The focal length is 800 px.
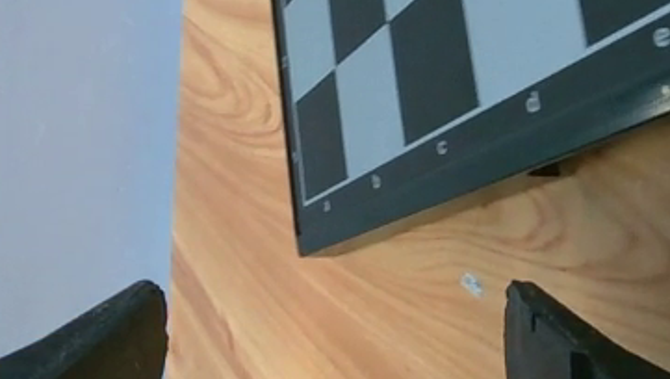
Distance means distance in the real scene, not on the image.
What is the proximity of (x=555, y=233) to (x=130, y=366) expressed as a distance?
0.297 feet

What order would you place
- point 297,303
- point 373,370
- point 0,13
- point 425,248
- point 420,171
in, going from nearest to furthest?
point 420,171 → point 425,248 → point 373,370 → point 297,303 → point 0,13

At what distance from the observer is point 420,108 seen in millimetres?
182

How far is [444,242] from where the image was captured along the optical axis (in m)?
0.206

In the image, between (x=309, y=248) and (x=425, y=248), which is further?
(x=309, y=248)

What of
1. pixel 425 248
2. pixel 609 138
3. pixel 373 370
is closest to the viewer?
pixel 609 138

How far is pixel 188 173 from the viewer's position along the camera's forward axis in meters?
0.427

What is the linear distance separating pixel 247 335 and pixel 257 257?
39 millimetres

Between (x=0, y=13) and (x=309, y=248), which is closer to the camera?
(x=309, y=248)

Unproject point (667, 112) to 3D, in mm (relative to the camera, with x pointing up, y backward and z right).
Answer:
(12, -121, 51)

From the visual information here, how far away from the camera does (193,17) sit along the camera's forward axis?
0.415 metres

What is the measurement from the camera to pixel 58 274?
0.496 metres

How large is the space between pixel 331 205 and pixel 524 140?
0.292 ft

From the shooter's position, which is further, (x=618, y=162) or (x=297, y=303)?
(x=297, y=303)

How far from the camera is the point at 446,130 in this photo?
17.3cm

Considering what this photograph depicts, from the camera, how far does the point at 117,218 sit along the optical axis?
50.0 centimetres

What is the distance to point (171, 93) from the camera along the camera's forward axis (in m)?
0.489

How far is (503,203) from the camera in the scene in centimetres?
18.2

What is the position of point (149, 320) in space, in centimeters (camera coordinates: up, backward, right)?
(-2.2, -13.6, -3.1)

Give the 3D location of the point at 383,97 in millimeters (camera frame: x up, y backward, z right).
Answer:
(23, -198, 12)

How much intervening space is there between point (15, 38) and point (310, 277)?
261mm

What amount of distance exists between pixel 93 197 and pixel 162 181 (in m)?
0.042
